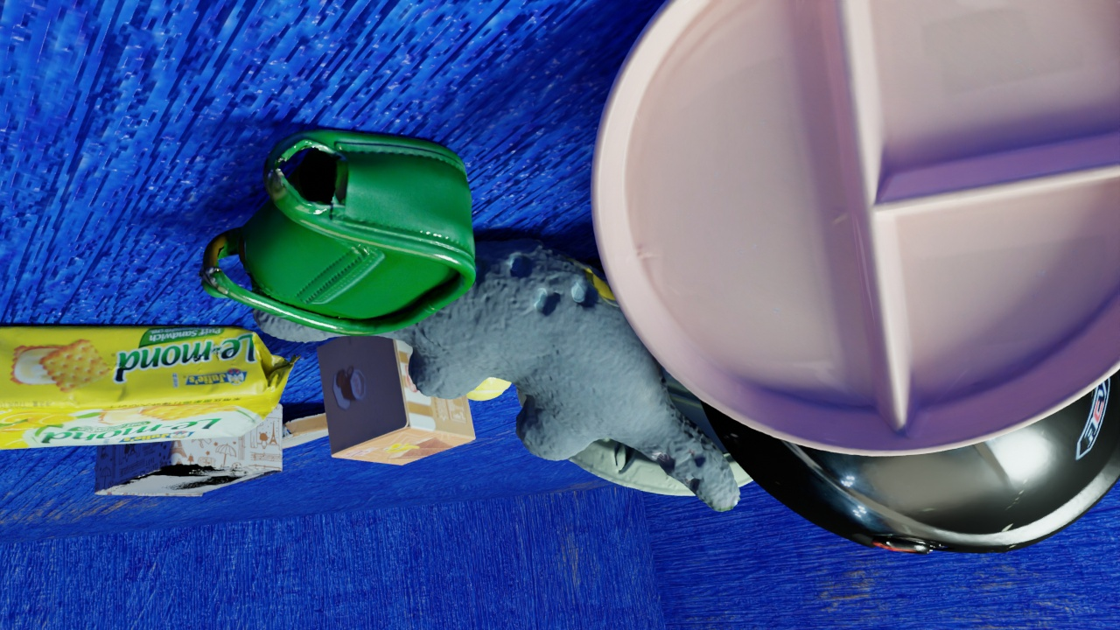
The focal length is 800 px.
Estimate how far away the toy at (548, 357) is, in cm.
54.4
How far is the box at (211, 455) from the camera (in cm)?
92.9
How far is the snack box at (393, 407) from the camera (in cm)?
65.1
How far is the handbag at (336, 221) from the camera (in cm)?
42.8
